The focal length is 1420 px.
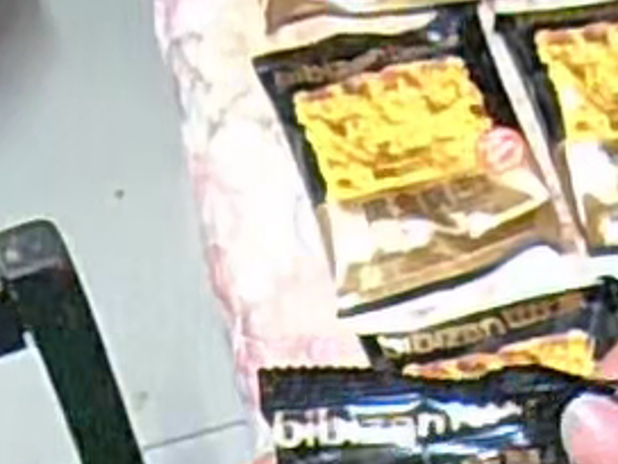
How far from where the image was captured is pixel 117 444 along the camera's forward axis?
494 millimetres

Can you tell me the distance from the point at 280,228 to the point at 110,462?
0.12 meters

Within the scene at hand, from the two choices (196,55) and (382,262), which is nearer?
(382,262)

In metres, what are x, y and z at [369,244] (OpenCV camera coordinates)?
(0.018, 0.004, 0.428)

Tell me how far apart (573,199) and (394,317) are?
0.07m

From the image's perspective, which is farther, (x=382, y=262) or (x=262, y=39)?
(x=262, y=39)

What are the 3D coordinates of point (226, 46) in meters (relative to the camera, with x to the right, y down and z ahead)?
(-0.027, -0.061, 0.476)

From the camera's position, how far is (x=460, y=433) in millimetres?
304

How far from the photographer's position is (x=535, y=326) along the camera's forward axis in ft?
1.37

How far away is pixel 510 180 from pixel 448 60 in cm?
5.1

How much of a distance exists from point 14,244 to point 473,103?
0.15 metres

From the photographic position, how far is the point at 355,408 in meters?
0.31

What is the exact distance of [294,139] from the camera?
0.45 metres

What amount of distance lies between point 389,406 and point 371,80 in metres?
0.17

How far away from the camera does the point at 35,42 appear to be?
1.04 meters

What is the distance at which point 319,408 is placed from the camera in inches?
12.23

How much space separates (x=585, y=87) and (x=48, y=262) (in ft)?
0.59

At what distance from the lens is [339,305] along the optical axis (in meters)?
0.43

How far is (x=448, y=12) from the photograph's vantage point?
1.585 ft

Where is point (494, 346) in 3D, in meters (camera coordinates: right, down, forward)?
(0.055, 0.034, 0.416)
